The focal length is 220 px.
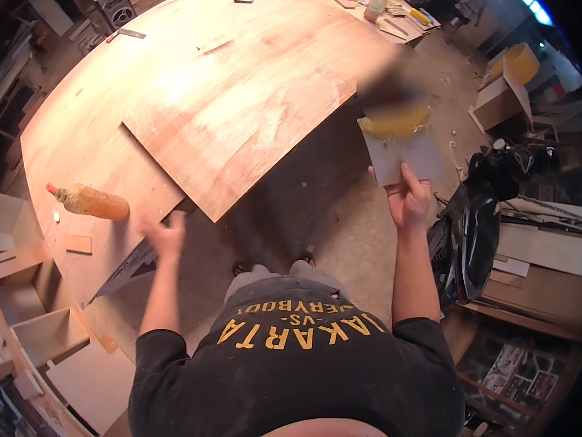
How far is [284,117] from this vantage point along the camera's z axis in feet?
2.199

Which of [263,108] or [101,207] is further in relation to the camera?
[263,108]

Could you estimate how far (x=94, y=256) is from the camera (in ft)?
1.877

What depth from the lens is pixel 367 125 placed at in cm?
33.6

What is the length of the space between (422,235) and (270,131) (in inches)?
20.58

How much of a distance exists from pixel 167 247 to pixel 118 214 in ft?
0.833

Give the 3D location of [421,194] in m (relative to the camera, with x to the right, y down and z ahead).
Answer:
(0.219, -0.041, 0.329)

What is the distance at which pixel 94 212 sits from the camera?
0.439 m

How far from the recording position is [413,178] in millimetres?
343

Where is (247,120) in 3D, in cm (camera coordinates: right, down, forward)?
(-13.3, -31.3, 65.8)

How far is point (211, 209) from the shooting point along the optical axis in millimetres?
616

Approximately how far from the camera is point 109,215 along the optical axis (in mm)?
508

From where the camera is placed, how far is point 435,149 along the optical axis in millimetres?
1769

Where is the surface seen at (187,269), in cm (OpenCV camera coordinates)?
(-67.7, 33.8, 133.9)

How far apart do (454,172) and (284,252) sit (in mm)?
1862

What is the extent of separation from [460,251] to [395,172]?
0.947m

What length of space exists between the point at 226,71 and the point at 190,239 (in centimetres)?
106.0

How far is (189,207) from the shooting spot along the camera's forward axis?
2.870 ft

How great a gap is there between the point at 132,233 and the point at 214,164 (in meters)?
0.361
